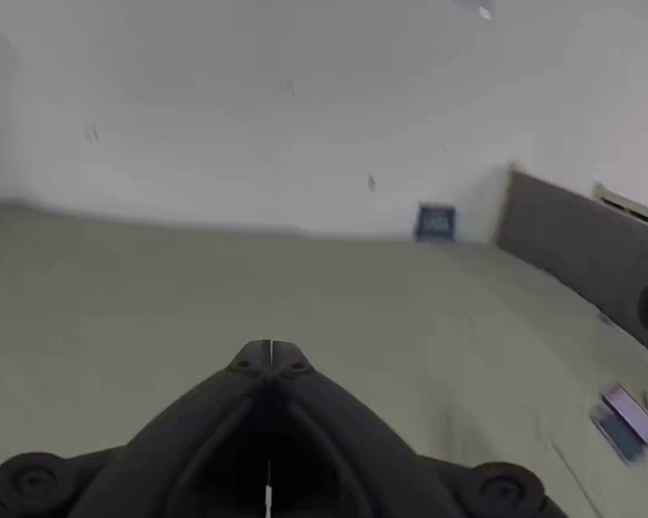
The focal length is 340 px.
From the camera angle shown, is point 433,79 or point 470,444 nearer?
point 470,444

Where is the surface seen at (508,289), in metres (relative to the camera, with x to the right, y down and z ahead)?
(0.594, 0.114, 1.012)

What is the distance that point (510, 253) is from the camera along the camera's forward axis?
123.0cm

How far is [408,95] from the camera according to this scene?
1.095 m

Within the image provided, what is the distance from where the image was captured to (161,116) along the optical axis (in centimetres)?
92.2

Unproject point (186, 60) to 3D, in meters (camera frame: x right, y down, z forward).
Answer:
(-0.414, -0.606, 0.866)

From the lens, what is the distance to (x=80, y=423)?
0.359 metres

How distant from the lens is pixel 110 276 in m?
0.700

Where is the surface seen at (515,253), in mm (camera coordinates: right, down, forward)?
(737, 5, 1196)

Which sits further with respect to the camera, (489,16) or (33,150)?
(489,16)

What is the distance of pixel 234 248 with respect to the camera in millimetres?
1003

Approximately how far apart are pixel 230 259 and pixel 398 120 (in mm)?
748

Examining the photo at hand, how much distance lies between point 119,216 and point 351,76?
0.930 m

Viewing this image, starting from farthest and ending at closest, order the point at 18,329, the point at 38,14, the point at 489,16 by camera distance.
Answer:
the point at 489,16
the point at 38,14
the point at 18,329

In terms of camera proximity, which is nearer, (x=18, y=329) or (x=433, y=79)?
(x=18, y=329)

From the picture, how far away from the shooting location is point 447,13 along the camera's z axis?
0.990 metres

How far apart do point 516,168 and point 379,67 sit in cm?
78.2

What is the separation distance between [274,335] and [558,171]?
157.6 cm

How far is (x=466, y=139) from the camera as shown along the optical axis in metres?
1.224

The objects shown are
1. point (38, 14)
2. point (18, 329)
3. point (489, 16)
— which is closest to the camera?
point (18, 329)

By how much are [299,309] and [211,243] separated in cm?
40.5

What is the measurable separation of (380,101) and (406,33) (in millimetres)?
268

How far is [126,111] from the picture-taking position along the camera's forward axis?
2.901 ft
